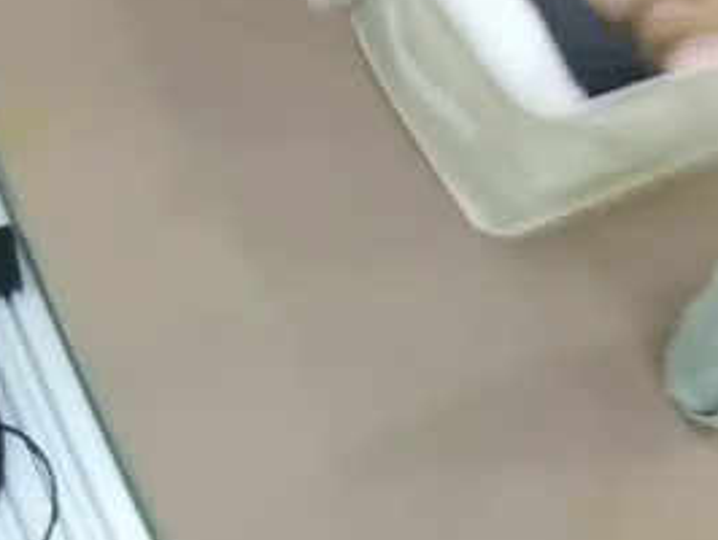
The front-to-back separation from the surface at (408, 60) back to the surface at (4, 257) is 0.133 m.
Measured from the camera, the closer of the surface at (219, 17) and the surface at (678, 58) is the surface at (678, 58).
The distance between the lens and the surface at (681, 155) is 0.692 m.
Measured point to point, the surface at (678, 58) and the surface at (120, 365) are 0.428 m apart.
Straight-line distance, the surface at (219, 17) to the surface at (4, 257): 0.270 m.
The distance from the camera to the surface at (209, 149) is 0.693 m.
